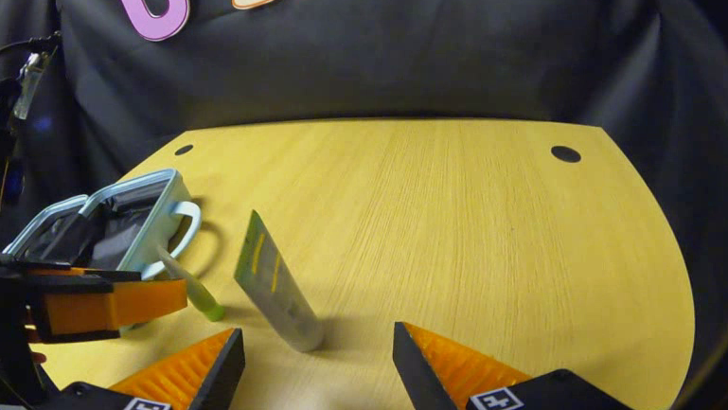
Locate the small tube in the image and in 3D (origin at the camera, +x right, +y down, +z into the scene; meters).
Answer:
(208,306), at (-0.156, 0.121, 0.265)

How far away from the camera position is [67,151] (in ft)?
2.194

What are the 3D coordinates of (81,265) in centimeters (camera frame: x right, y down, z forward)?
(-46.5, 12.0, 32.9)

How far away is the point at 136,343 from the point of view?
0.254 m

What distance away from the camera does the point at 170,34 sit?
535mm

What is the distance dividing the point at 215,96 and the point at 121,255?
0.524 meters

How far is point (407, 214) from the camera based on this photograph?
38.9 cm

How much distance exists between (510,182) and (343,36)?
1.454 feet

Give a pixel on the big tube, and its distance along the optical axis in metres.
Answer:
[276,283], 0.196 metres

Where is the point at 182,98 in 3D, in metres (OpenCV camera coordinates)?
(-0.495, -0.346, 0.681)

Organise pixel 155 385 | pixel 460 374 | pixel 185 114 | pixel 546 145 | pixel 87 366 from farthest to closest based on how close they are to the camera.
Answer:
pixel 185 114, pixel 546 145, pixel 87 366, pixel 460 374, pixel 155 385

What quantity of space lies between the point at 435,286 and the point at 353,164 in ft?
0.941

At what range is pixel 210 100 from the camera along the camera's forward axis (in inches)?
26.90

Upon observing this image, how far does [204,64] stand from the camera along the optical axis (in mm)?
603

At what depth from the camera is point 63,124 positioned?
24.53 inches

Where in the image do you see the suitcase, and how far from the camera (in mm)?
(126, 219), 445 mm

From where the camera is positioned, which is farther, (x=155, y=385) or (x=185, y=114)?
(x=185, y=114)

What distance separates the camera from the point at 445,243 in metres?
0.340

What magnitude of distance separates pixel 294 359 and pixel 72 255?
0.431 m

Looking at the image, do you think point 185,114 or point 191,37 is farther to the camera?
point 185,114
